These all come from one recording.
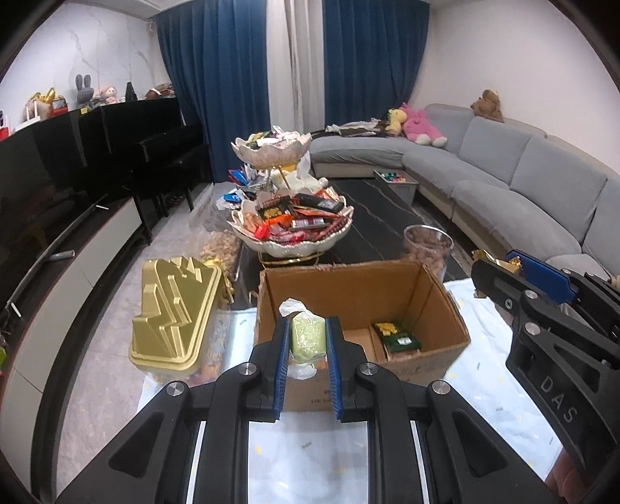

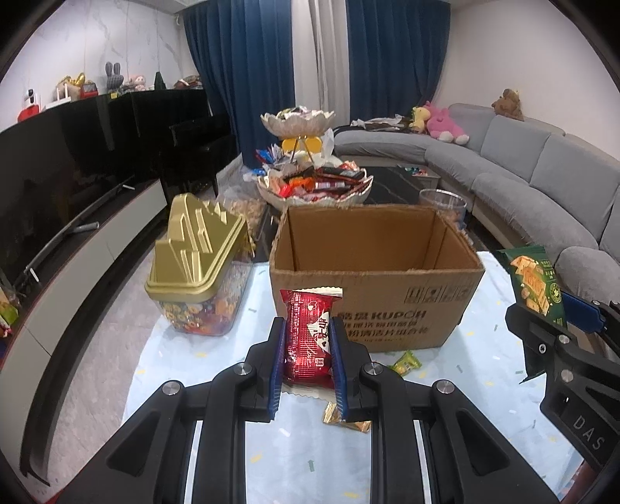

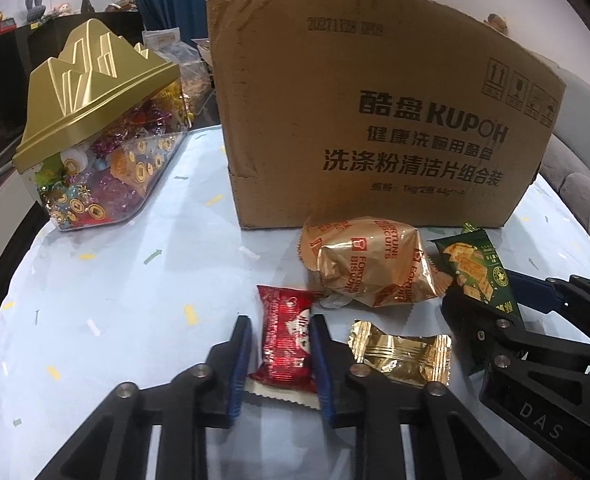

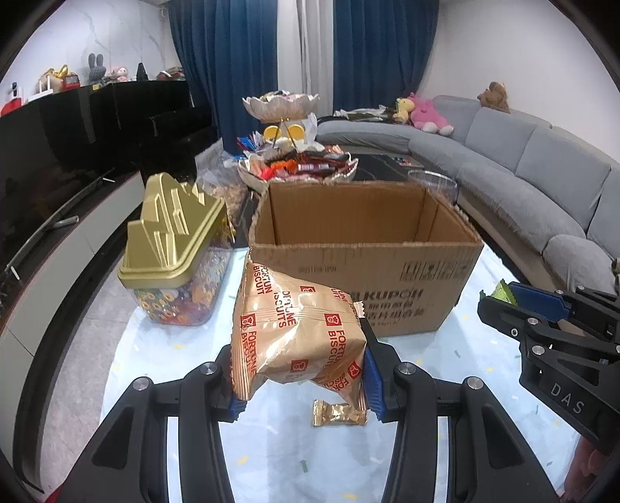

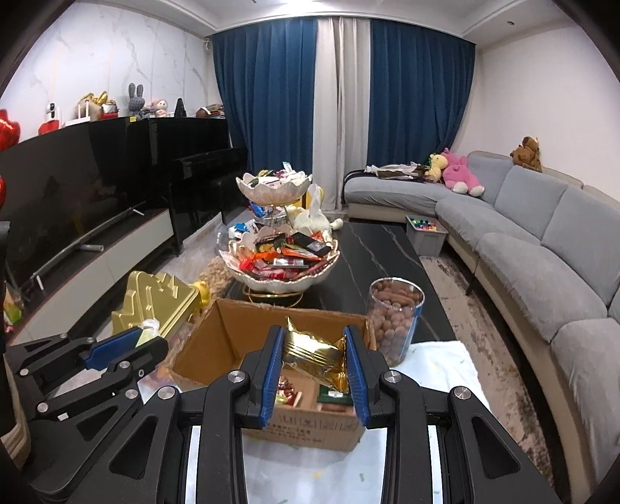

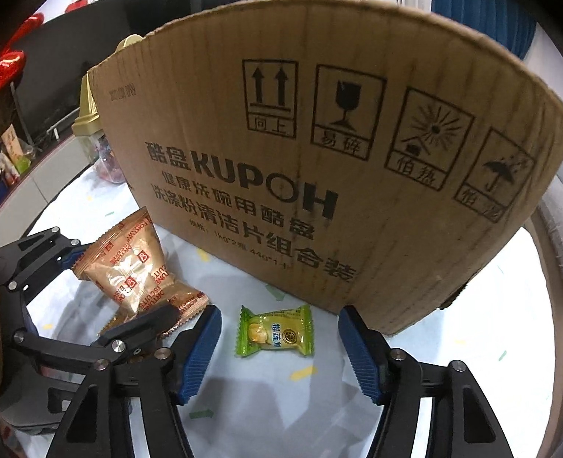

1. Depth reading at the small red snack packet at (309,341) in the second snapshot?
0.11 meters
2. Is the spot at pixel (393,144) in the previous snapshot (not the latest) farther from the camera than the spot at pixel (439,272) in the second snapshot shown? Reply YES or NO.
YES
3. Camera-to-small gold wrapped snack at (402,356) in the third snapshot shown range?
0.11 meters
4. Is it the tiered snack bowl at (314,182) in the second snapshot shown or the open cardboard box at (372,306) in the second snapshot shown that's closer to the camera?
the open cardboard box
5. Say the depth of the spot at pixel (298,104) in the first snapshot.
2.06 meters
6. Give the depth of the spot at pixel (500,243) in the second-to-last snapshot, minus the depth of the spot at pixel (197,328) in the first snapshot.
0.61 meters
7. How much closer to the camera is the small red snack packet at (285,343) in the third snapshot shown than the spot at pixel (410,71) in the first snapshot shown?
1.75 meters
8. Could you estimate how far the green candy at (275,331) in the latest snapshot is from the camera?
0.12 meters
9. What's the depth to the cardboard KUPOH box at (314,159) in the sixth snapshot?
0.07 meters
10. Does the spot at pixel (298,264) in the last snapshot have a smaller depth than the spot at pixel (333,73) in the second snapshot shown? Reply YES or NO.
YES
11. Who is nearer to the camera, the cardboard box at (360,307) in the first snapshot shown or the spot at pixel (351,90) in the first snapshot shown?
the cardboard box at (360,307) in the first snapshot shown
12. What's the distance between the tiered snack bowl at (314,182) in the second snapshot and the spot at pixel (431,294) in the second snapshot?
0.38 meters
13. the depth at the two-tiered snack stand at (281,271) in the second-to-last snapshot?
0.52 meters
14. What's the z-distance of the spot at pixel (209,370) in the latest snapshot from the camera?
0.11 meters
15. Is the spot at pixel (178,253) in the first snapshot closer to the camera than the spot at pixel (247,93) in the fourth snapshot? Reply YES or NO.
YES
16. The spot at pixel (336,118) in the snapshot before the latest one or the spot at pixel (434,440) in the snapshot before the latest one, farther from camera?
the spot at pixel (336,118) in the snapshot before the latest one
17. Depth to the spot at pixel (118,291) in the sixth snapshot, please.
0.10 meters
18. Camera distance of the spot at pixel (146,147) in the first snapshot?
1.15 meters
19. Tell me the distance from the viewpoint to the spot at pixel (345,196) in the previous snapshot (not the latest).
1.83 meters
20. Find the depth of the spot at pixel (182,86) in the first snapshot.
1.78 meters
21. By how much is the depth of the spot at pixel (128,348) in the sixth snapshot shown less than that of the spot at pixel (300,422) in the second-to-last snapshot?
0.13 meters
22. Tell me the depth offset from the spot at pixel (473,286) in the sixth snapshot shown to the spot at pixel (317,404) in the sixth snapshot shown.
-0.05 meters
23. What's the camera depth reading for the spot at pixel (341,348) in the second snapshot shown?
0.09 meters
